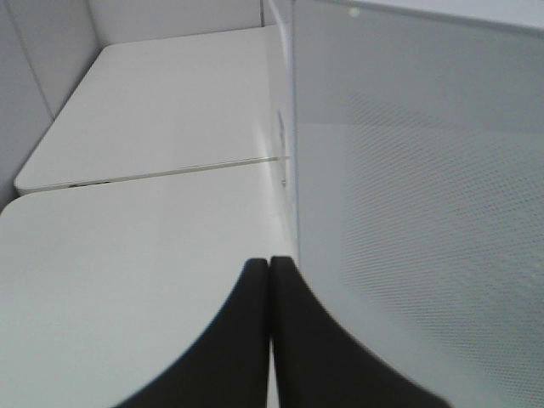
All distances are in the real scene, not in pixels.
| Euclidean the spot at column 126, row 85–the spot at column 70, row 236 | 43 cm |
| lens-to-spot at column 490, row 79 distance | 17 cm |
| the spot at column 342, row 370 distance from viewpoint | 7 cm |
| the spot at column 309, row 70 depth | 25 cm |
